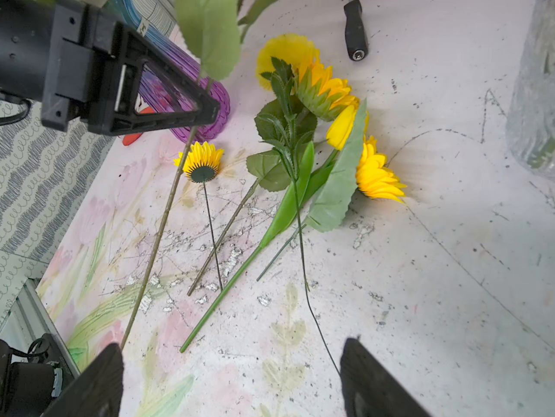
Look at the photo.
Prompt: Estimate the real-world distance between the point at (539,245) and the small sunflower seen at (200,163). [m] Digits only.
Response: 0.32

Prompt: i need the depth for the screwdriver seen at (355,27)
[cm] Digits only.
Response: 35

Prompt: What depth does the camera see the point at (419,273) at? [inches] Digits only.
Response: 10

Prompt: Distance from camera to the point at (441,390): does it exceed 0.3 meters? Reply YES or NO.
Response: NO

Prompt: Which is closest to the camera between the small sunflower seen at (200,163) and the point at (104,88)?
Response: point at (104,88)

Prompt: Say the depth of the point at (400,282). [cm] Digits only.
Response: 26

